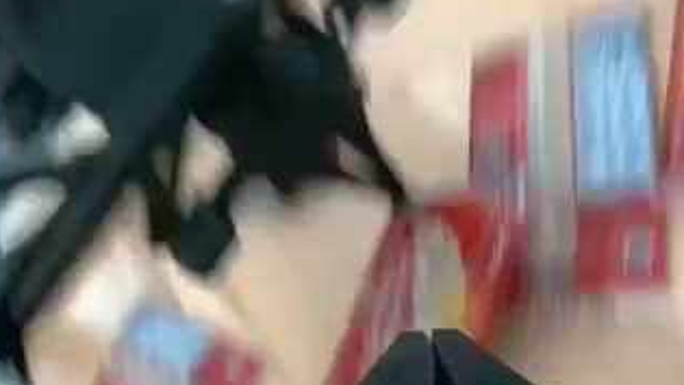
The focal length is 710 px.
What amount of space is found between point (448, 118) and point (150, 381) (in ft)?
0.928

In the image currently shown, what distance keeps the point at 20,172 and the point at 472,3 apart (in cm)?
39.9

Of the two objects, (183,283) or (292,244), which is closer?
(292,244)

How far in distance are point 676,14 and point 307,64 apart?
0.213m

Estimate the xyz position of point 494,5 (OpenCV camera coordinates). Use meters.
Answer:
(0.099, -0.121, 0.463)

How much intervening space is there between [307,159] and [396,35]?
0.669 ft

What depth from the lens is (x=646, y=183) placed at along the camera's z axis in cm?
33.9

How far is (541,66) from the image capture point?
40.5 centimetres

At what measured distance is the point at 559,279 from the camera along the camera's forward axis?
0.348 metres

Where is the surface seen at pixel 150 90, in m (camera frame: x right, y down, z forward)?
(-0.064, -0.034, 0.240)

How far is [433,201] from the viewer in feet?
1.365

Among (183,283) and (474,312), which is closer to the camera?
(474,312)

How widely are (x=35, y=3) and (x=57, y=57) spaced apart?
1.7 centimetres

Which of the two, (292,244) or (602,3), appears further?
(292,244)

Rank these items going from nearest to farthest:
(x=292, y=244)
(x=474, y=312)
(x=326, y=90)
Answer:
(x=326, y=90), (x=474, y=312), (x=292, y=244)

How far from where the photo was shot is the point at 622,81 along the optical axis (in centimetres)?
37.0

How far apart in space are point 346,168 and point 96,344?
0.349m

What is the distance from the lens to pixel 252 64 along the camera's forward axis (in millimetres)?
281

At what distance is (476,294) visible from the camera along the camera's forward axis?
1.216 feet

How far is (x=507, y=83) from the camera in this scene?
0.415 m

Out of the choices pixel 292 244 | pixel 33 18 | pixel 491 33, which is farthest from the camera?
pixel 292 244

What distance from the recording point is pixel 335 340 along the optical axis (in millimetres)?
436

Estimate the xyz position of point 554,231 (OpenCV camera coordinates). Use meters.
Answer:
(0.109, 0.020, 0.357)
